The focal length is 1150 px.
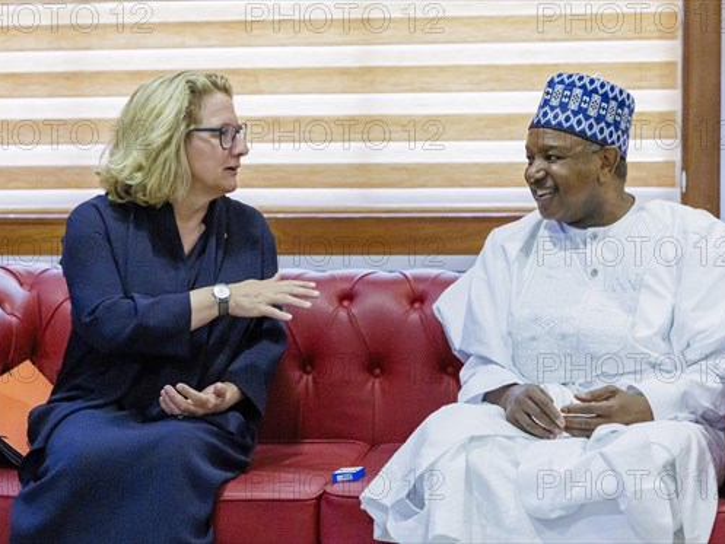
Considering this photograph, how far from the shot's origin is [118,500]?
274 cm

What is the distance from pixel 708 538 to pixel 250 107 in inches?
81.5

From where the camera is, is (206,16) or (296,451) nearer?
(296,451)

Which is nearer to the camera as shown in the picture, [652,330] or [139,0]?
[652,330]

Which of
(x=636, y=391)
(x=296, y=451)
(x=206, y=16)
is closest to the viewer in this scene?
(x=636, y=391)

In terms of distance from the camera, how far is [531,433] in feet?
8.75

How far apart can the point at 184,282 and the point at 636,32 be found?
5.47 ft

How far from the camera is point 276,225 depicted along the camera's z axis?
12.3 feet

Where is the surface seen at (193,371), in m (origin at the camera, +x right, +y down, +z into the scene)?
(-0.45, 0.26, 3.03)

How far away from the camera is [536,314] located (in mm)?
2969

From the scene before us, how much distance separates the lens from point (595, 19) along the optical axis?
3.67 m

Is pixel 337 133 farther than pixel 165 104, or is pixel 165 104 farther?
pixel 337 133

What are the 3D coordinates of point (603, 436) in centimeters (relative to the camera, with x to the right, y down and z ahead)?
(54, 37, 257)

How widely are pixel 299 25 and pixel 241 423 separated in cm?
145

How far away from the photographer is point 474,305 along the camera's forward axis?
3088 millimetres

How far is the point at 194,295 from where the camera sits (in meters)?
2.96

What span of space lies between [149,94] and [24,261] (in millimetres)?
1051

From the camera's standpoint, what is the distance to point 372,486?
2.68 meters

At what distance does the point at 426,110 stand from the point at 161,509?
165 cm

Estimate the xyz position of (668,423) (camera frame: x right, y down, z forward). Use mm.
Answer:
(695, 344, 2591)

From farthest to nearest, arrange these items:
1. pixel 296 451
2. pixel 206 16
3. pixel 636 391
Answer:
pixel 206 16
pixel 296 451
pixel 636 391

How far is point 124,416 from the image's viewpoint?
296cm

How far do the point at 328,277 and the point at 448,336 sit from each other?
1.68 feet
